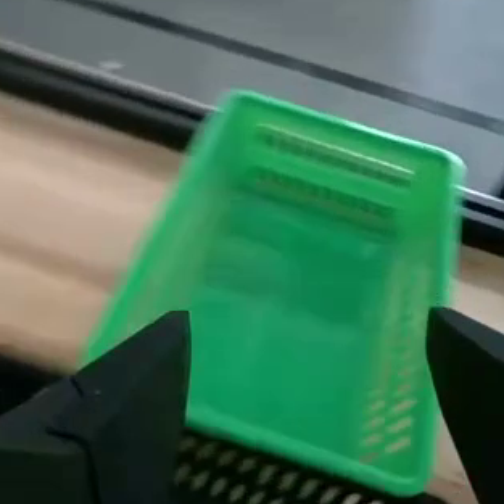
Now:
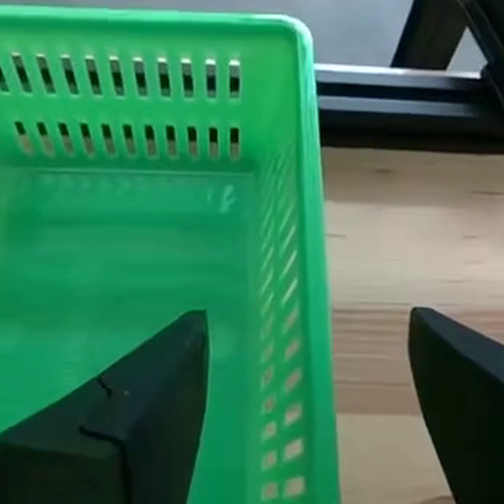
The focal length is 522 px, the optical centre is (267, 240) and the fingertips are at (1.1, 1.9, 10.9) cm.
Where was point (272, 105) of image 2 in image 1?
[425, 204]
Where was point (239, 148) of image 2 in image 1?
[389, 222]
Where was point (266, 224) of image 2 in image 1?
[400, 277]
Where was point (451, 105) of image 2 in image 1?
out of view
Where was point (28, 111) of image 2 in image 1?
[271, 164]
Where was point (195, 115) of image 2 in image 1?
[372, 194]
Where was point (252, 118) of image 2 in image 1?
[407, 207]
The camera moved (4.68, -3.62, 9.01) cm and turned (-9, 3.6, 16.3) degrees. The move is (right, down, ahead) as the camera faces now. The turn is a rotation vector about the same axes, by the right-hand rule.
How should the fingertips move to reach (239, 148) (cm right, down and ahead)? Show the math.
Same point in image 1: (389, 222)
Lens distortion: small
Corrected for the turn = (389, 222) rotated by (9, -3.6, -16.3) degrees = (336, 111)
Shift in x = 336 - 239 = 97 px
Pixels from centre = 336 - 267 = 69 px
Depth = (focal length · move right - pixels from centre · move ahead) / shift = (522 · 4.68 - 69 · 9.01) / 97 = (2442.96 - 621.69) / 97 = 1821.27 / 97 = 18.8 cm
Right of the camera = (x - centre x) · depth / focal length = (239 - 267) · 18.8 / 522 = -1.0 cm
Down from the camera = (y - centre y) · depth / focal length = (148 - 240) · 18.8 / 522 = -3.3 cm
Offset = (right, down, depth) - fingertips = (-1.0, -3.3, 18.8) - (1.1, 1.9, 10.9) = (-2.1, -5.2, 7.9) cm
Between the fingers? no
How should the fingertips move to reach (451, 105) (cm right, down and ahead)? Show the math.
Same point in image 1: out of view, so can't triangulate
Depth by eye ≈ 21.1 cm
Right of the camera = (x - centre x) · depth / focal length = (451 - 267) · 21.1 / 522 = 7.4 cm
Down from the camera = (y - centre y) · depth / focal length = (105 - 240) · 21.1 / 522 = -5.5 cm
Offset = (right, down, depth) - fingertips = (7.4, -5.5, 21.1) - (1.1, 1.9, 10.9) = (6.3, -7.4, 10.2) cm
Between the fingers? no
